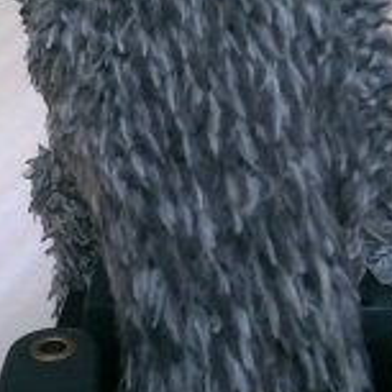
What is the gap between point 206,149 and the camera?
74 mm

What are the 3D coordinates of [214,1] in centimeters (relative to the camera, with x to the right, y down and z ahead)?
(0.2, -2.6, 7.6)

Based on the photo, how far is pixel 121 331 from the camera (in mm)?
76

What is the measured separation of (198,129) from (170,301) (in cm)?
2.3

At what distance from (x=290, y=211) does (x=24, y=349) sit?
0.041 metres

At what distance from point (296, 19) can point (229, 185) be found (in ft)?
0.082

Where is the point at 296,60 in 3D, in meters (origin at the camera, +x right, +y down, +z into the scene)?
(0.013, -0.018, 0.077)

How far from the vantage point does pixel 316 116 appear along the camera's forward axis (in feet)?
0.254

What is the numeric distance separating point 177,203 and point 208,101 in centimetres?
1.4

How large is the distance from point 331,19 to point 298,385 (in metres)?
0.050

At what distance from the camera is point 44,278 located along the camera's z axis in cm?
20.1

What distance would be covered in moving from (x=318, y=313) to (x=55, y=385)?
0.035 metres

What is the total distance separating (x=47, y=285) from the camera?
7.84 inches

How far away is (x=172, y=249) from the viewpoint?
0.073 metres

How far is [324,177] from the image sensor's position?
0.251ft

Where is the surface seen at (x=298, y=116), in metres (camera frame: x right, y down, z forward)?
(0.013, -0.010, 0.076)

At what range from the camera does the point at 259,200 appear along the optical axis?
0.073 m

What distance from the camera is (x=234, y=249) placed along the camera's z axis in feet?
0.237
